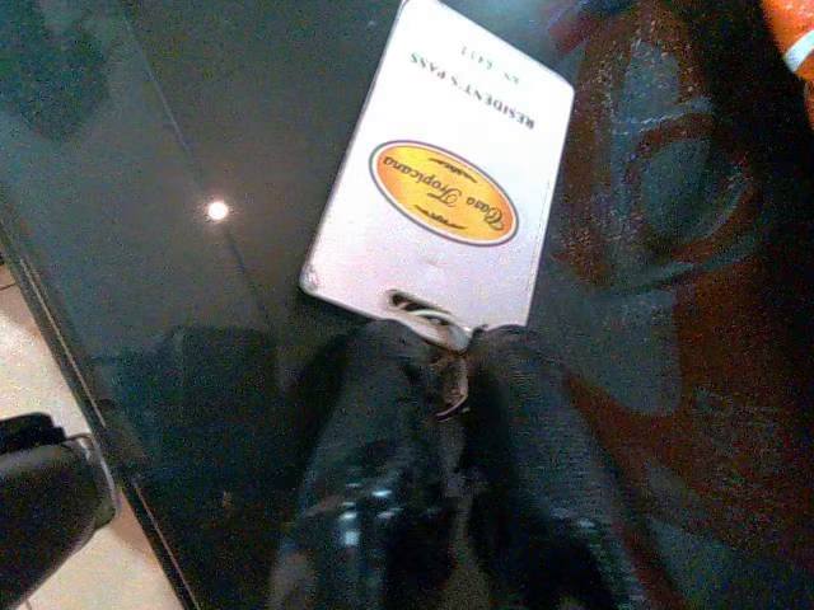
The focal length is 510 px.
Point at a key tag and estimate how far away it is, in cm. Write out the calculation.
Position in the image: (436, 215)
Endpoints: (351, 142), (547, 215)
Size in pixels = sqrt((547 - 351)^2 + (215 - 142)^2) = 209 px
Real size ≈ 5.1 cm
Depth = focal length * real size / size in pixels = 510 * 5.1 / 209 = 12.4 cm
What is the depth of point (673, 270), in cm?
14.5
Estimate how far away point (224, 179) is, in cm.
10.3
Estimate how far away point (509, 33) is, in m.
0.146
